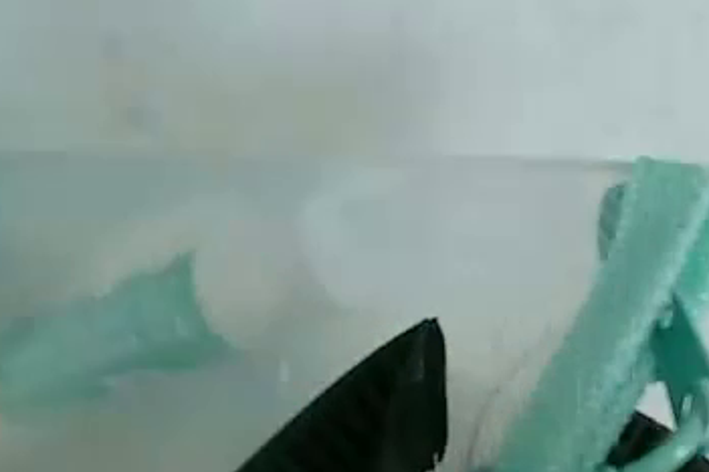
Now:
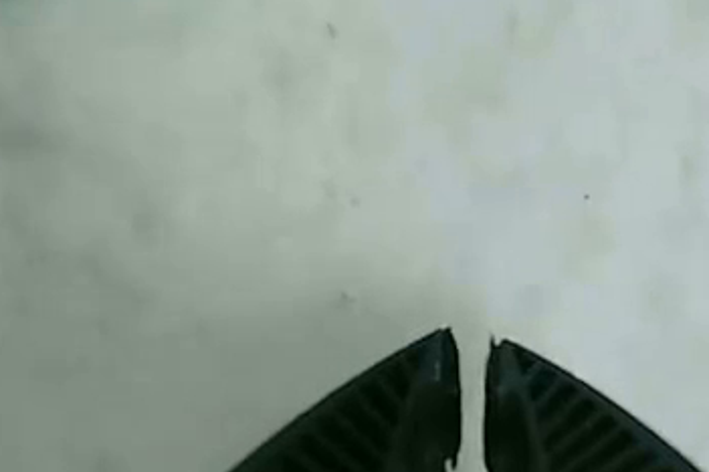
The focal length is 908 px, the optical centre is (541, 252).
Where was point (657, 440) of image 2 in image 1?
on the gripper
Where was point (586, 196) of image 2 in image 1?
out of view
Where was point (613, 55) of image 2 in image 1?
out of view
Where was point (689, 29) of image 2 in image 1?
out of view
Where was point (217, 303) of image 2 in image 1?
out of view
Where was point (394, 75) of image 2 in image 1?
out of view
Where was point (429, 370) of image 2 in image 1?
on the gripper
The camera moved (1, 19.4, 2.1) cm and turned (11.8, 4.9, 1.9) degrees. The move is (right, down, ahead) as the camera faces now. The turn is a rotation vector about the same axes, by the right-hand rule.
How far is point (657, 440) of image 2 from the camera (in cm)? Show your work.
In image 1: it moves with the camera, so can't triangulate
Depth by eye ≈ 10.4 cm
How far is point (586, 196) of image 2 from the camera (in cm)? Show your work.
In image 1: out of view, so can't triangulate
Depth by eye ≈ 14.7 cm
